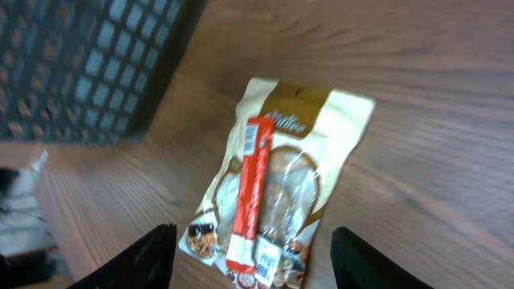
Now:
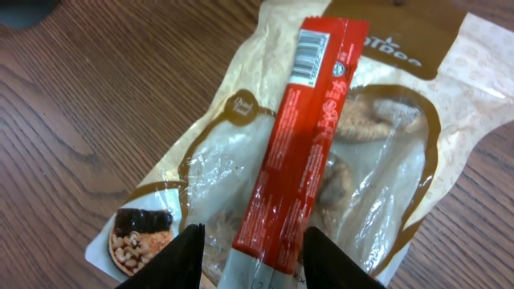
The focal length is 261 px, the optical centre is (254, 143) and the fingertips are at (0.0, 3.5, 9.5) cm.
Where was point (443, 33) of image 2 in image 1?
[316, 107]
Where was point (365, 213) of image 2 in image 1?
[285, 209]
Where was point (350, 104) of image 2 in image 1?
[273, 157]
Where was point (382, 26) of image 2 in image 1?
[287, 110]
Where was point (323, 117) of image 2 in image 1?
[257, 168]
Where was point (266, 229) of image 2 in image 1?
[242, 222]
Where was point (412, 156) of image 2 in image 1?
[307, 177]
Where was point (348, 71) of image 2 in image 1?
[267, 142]
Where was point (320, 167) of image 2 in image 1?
[259, 191]
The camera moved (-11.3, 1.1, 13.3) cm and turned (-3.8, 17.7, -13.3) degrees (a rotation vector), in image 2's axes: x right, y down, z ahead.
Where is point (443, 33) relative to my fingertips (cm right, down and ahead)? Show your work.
In image 1: (316, 107)
Lens distortion: small
Corrected for the turn = (316, 107) rotated by (3.8, -17.7, 13.3) degrees = (244, 96)
Disparity in x = 244 - 443 = -199 px
Pixels from centre = 244 - 254 = -10 px
Depth = (focal length * move right - pixels from centre * move ahead) / disparity = (261 * (-11.3) - (-10) * 13.3) / (-199) = (-2949.3 - (-133)) / (-199) = -2816.3 / (-199) = 14.2 cm
Right of the camera: about 10.4 cm
Down from the camera: about -6.1 cm
From the fingertips = (right, down, depth) - fingertips = (10.4, -6.1, 14.2) - (0.0, 3.5, 9.5) = (10.4, -9.6, 4.7) cm
Would closing now pinch that exact spot? no
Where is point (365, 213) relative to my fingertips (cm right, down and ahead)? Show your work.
In image 1: (285, 209)
Lens distortion: small
Corrected for the turn = (285, 209) rotated by (3.8, -17.7, 13.3) degrees = (190, 188)
Disparity in x = 190 - 365 = -175 px
Pixels from centre = 190 - 254 = -64 px
Depth = (focal length * move right - pixels from centre * move ahead) / disparity = (261 * (-11.3) - (-64) * 13.3) / (-175) = (-2949.3 - (-851.2)) / (-175) = -2098.1 / (-175) = 12.0 cm
Right of the camera = (x - centre x) * depth / focal length = (365 - 254) * 12.0 / 261 = 5.1 cm
Down from the camera = (y - centre y) * depth / focal length = (213 - 143) * 12.0 / 261 = 3.2 cm
From the fingertips = (right, down, depth) - fingertips = (5.1, 3.2, 12.0) - (0.0, 3.5, 9.5) = (5.1, -0.3, 2.5) cm
Would closing now pinch that exact spot? no
